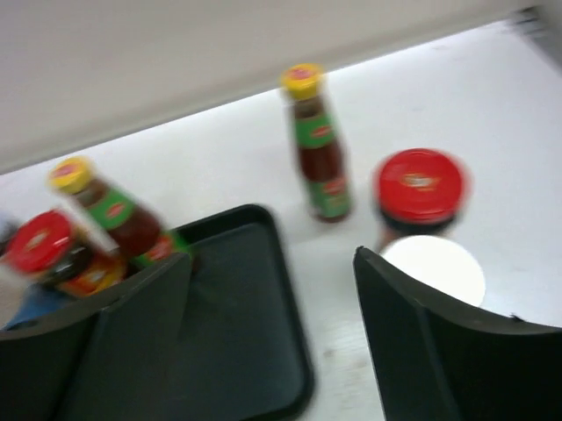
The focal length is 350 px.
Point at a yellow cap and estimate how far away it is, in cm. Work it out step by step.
Pixel: (301, 81)
Edges: (282, 81), (321, 81)
Apparent span = 321 - 282 = 39 px
Physical span: about 3.1 cm
Depth = focal length * physical span / apparent span = 350 * 3.1 / 39 = 27.8 cm
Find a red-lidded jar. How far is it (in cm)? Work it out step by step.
Pixel: (420, 183)
Edges: (375, 201), (464, 193)
Apparent span = sqrt((464 - 375)^2 + (201 - 193)^2) = 89 px
Physical span: about 6.1 cm
Depth = focal length * physical span / apparent span = 350 * 6.1 / 89 = 24.0 cm
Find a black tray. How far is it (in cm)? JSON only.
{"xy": [241, 363], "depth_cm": 34.7}
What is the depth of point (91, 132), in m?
0.642
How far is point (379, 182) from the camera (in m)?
0.264
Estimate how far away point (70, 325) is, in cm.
7.2
